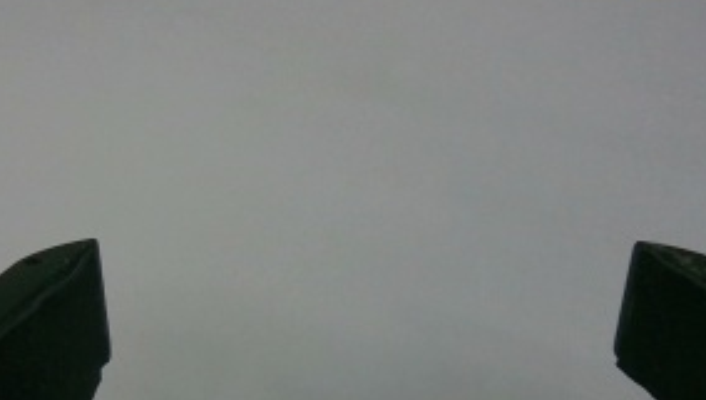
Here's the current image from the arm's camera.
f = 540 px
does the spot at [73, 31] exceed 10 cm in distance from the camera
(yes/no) yes
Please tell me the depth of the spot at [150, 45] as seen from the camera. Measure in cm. 27.7 cm
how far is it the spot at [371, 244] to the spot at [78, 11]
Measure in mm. 234 mm
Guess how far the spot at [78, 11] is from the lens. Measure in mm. 302 mm
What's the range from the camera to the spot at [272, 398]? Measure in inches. 5.8 in
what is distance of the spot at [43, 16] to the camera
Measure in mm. 297 mm
